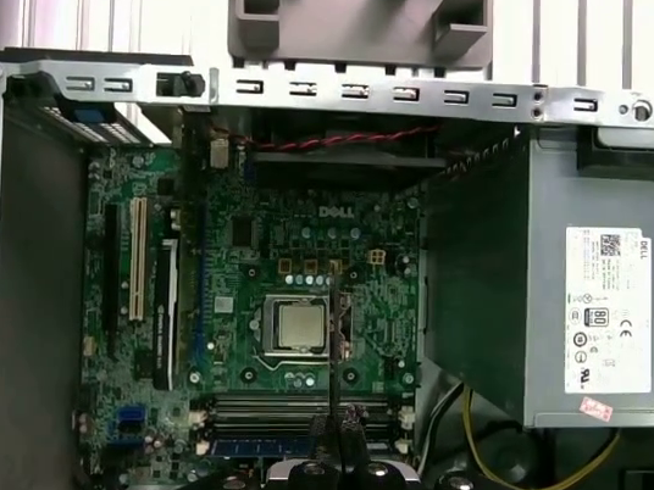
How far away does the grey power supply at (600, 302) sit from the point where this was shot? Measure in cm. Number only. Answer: 23.2
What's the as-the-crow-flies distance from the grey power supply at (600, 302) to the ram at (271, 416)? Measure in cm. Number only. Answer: 22.9
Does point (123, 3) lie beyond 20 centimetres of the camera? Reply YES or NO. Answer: YES.
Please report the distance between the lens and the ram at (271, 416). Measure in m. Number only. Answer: 0.351
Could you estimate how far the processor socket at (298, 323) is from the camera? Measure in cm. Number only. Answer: 35.2
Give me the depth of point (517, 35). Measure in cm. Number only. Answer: 39.3
